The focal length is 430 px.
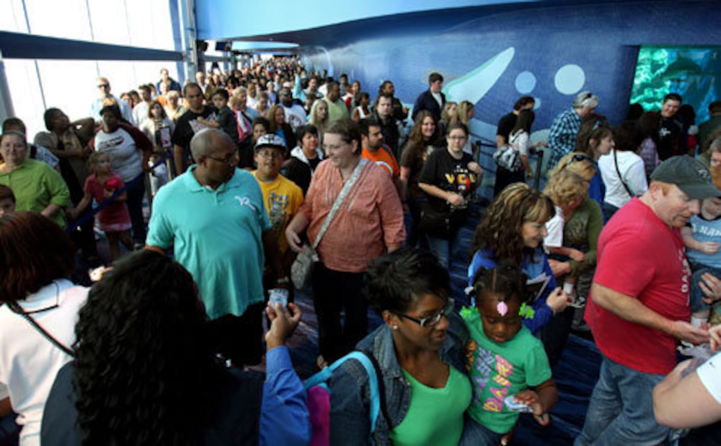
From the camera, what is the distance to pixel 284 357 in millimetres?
1404

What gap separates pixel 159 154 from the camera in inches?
234

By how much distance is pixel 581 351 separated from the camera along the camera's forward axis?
3.62 metres

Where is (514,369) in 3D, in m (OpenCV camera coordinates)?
(0.62, 0.59, 1.71)

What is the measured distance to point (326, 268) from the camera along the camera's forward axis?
3006mm

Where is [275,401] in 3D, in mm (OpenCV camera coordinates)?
(-245, 511, 1220)

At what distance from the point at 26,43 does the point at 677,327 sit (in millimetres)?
6606

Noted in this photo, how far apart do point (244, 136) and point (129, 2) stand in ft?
32.8

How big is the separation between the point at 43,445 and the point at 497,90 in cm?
886

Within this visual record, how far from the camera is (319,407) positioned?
1.37 meters

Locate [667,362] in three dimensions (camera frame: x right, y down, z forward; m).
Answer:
(1.49, 0.68, 2.07)

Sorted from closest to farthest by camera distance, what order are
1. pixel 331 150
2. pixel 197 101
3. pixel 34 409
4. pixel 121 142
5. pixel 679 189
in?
1. pixel 34 409
2. pixel 679 189
3. pixel 331 150
4. pixel 121 142
5. pixel 197 101

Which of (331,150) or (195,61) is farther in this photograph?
(195,61)

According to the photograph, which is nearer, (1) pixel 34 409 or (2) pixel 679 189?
(1) pixel 34 409

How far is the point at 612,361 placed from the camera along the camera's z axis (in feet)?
7.29

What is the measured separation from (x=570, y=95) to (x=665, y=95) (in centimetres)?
144

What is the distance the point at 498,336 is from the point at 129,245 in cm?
460

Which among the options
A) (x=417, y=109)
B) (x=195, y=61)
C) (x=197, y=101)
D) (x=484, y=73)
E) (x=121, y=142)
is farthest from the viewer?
(x=195, y=61)

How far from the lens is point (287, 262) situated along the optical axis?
132 inches

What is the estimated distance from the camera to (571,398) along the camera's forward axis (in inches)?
124

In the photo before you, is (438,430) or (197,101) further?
(197,101)

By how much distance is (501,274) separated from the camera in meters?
1.75

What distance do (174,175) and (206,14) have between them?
10.5 meters
